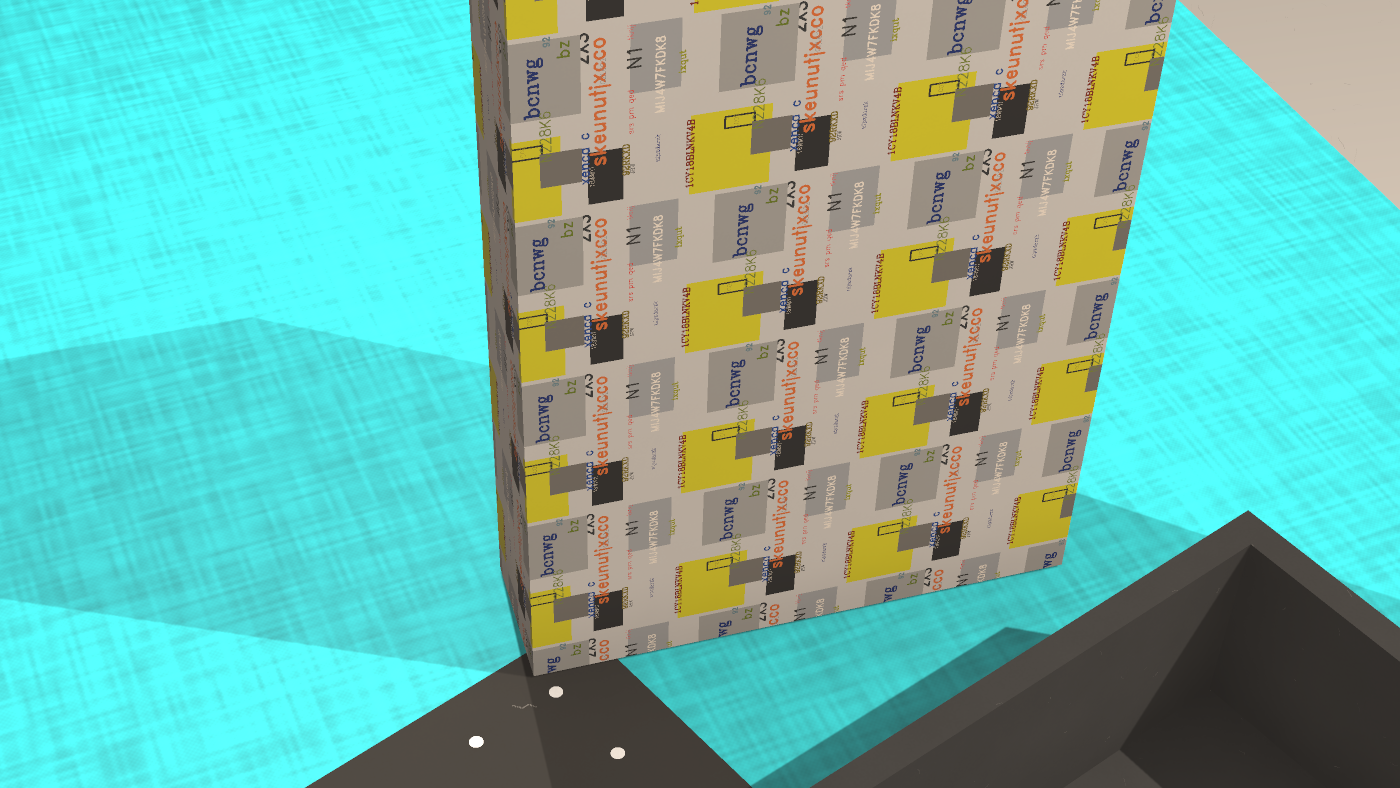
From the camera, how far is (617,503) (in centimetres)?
70.4

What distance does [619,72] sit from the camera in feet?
1.938

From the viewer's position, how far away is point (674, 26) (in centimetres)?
58.6

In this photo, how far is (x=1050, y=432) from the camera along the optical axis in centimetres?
74.2

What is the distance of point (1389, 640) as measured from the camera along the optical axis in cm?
67.3

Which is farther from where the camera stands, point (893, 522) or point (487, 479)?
point (487, 479)

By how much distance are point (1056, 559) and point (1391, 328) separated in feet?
0.667

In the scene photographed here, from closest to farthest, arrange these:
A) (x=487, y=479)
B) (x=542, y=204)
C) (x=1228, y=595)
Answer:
1. (x=542, y=204)
2. (x=1228, y=595)
3. (x=487, y=479)

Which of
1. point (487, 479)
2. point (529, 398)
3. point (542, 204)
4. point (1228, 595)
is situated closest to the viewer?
point (542, 204)

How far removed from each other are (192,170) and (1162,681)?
1.558 ft

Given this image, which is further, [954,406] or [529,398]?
[954,406]

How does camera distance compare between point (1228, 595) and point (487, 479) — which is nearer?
point (1228, 595)

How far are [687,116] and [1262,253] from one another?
0.400 metres

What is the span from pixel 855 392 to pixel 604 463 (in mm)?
83

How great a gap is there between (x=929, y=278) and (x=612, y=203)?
0.112 meters

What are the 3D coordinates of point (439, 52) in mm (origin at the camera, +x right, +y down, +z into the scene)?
(-120, -158, 1019)

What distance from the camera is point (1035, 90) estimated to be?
63.8 centimetres

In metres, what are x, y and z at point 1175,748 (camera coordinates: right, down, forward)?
(0.158, 0.117, 0.732)

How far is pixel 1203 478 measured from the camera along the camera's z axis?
0.829 meters

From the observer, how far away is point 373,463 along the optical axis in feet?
2.703

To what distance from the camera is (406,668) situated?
75.3 centimetres

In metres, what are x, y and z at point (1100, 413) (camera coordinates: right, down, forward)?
(0.155, 0.008, 0.854)
